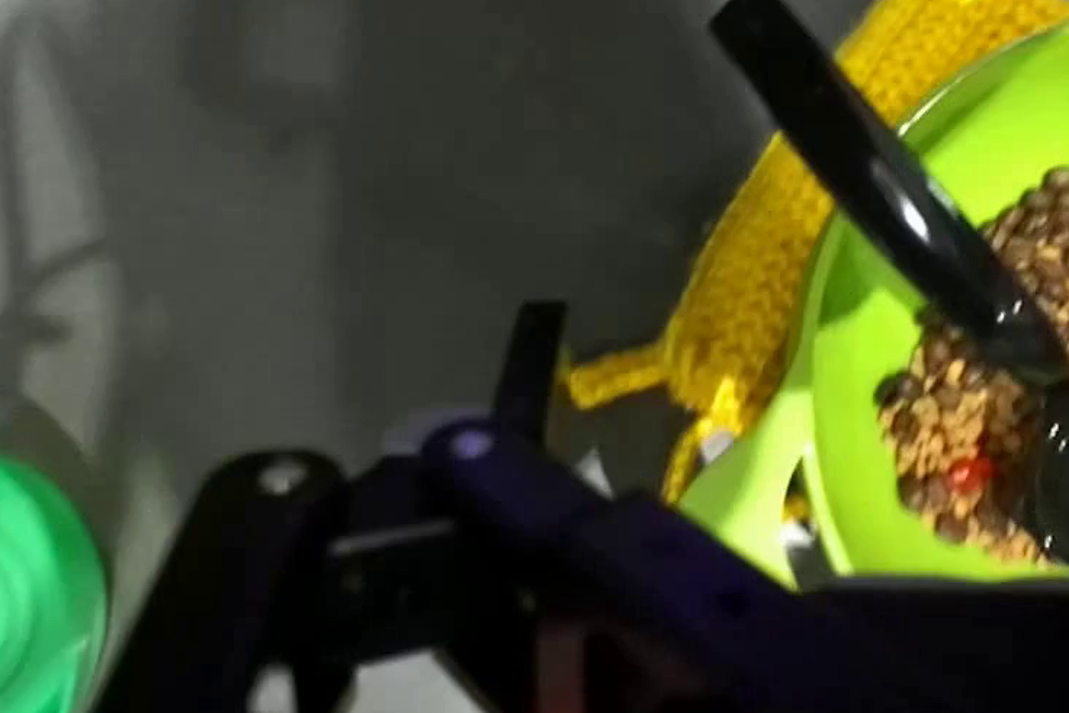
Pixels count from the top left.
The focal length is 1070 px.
Prompt: Suppose the picture is shown in a mirror. Does the narrow black handle then appear on the left?
Response: Yes.

Prompt: Should a rope on the narrow black handle be pulled leftwards to centre it in the frame?
Response: Yes.

